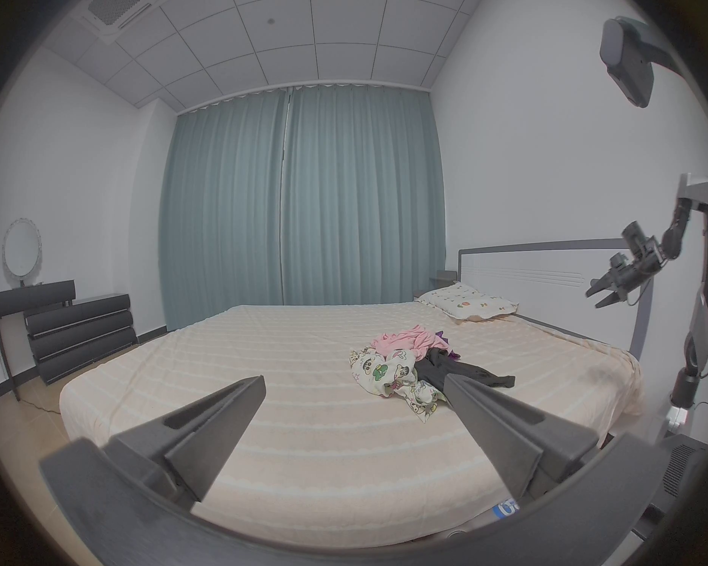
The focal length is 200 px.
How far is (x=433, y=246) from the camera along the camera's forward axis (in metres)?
1.962

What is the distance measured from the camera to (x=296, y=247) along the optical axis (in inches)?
72.70

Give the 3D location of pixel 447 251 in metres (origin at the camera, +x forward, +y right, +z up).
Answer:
(1.922, 0.973, 0.330)

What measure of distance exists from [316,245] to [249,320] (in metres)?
0.982

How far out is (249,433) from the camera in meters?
0.311

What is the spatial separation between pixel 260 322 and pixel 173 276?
1.725 meters

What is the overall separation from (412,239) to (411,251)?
0.132 meters

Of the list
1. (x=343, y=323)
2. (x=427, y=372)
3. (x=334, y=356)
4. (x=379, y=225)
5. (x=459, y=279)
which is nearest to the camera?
(x=427, y=372)

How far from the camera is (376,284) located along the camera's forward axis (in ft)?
6.365

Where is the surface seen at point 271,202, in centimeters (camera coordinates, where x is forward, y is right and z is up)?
(178.2, -82.6, 80.9)

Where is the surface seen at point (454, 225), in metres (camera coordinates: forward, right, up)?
(1.743, 0.981, 0.561)

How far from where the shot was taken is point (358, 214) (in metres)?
1.855

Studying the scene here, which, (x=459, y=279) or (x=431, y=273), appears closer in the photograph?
(x=459, y=279)

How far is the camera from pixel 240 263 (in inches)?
71.96

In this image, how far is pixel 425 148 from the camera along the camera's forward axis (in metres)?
1.820

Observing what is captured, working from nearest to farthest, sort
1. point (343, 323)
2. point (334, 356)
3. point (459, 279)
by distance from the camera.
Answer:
point (334, 356) < point (343, 323) < point (459, 279)

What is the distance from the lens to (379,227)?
188.2cm

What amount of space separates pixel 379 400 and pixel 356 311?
0.944m

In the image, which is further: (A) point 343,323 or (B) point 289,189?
(B) point 289,189

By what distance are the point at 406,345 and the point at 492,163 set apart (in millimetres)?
1454

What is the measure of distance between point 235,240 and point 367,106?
2.074 metres

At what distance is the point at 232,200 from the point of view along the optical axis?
1750 millimetres

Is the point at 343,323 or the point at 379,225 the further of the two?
the point at 379,225
